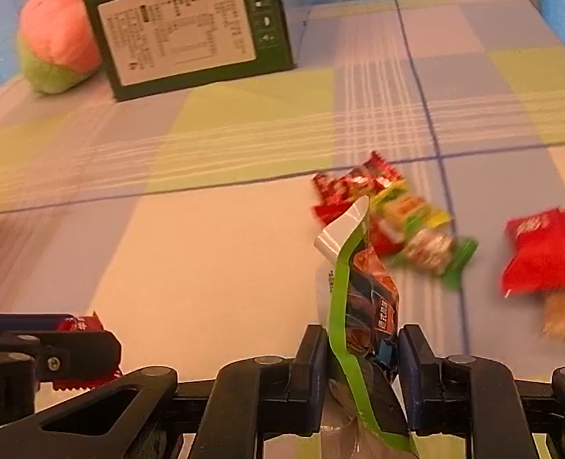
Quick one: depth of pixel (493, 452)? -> around 6.2 centimetres
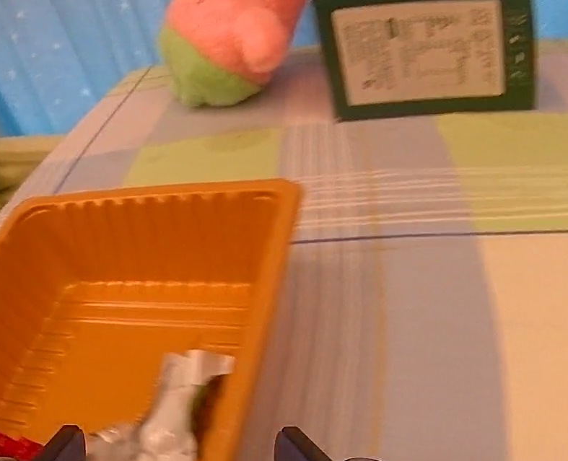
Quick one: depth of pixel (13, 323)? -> around 33.4 centimetres
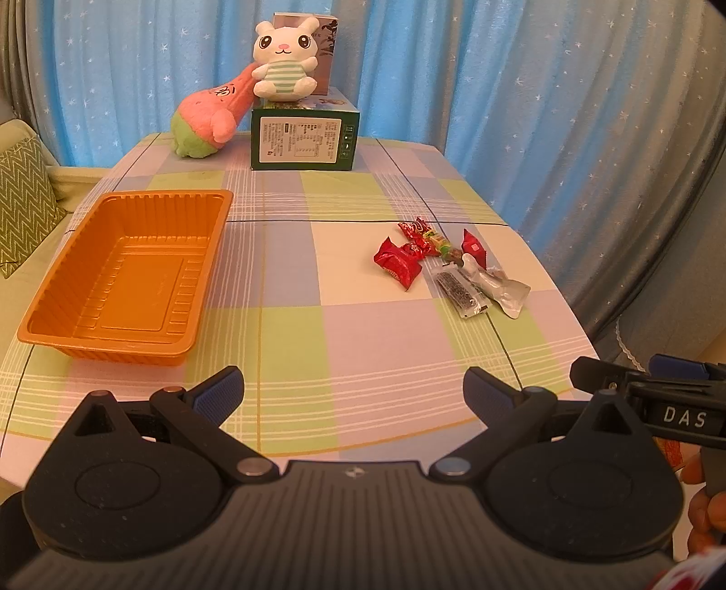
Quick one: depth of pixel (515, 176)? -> around 93.2 centimetres
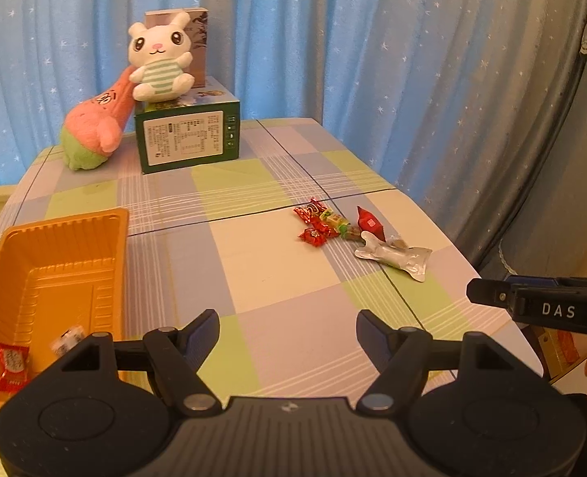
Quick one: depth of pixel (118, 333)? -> around 23.6 centimetres
